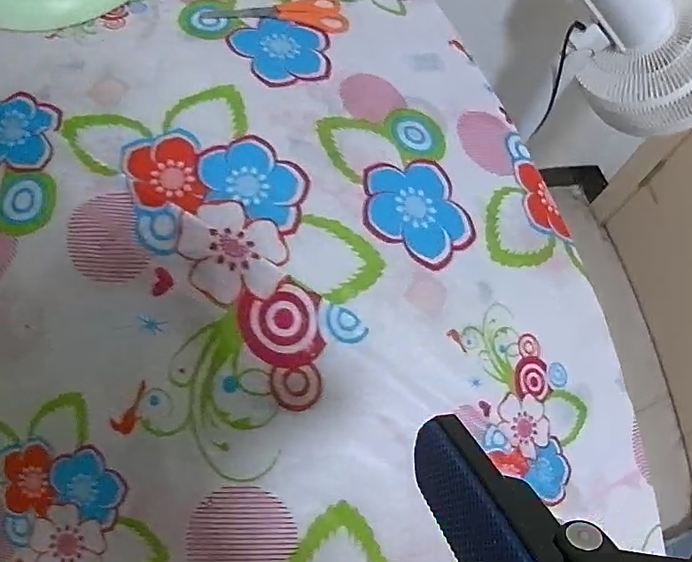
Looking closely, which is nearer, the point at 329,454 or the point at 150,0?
the point at 329,454

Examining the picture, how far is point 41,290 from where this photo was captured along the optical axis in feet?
0.92

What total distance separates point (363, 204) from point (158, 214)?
133mm

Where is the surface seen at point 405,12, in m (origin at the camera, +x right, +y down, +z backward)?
(0.068, -0.249, -0.472)

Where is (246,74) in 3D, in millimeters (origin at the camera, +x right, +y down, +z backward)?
(-70, -156, -388)

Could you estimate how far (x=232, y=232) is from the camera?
1.072ft

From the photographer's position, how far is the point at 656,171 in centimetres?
120.6

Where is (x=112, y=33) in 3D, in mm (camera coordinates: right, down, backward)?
(-180, -205, -382)

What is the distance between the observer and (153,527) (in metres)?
0.24

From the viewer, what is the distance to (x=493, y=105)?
0.44 metres

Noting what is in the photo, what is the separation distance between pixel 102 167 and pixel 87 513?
0.704 feet

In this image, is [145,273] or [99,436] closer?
[99,436]

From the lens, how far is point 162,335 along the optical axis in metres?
0.29

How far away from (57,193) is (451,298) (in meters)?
0.26

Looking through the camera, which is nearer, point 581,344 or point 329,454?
point 329,454

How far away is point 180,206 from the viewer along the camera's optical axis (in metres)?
0.33

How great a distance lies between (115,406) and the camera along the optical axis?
0.27 m

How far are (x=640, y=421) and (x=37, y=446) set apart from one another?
4.470ft

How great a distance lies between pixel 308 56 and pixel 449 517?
385 millimetres

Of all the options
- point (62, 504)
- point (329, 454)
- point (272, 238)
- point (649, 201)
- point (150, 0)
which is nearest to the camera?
point (62, 504)

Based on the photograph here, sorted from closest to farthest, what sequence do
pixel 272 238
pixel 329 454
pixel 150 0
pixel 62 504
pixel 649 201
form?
pixel 62 504
pixel 329 454
pixel 272 238
pixel 150 0
pixel 649 201

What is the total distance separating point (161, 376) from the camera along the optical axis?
0.913 feet

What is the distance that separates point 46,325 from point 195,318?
86mm
